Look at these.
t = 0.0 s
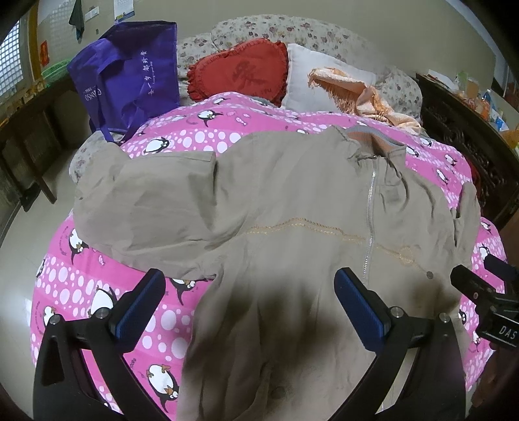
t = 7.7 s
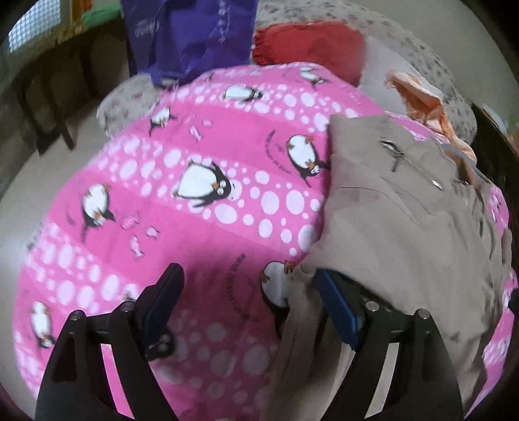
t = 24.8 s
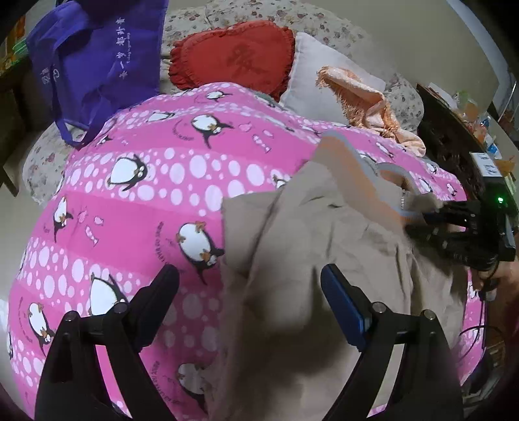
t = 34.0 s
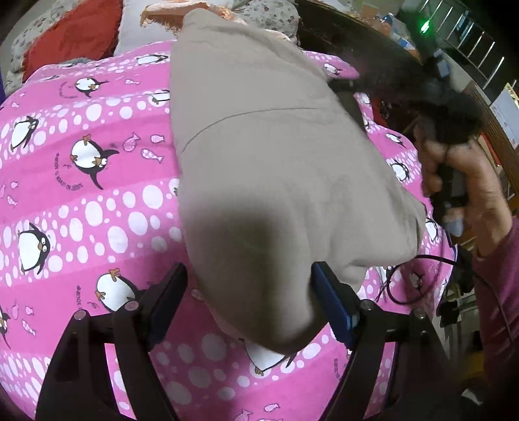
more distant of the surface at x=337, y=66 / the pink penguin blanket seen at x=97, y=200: the surface at x=337, y=66
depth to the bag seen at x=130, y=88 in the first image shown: 0.381m
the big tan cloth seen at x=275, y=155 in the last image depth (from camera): 0.127m
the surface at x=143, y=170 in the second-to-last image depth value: 0.190m
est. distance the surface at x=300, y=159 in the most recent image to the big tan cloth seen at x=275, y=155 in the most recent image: 0.018m
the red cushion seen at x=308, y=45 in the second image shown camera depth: 0.473m
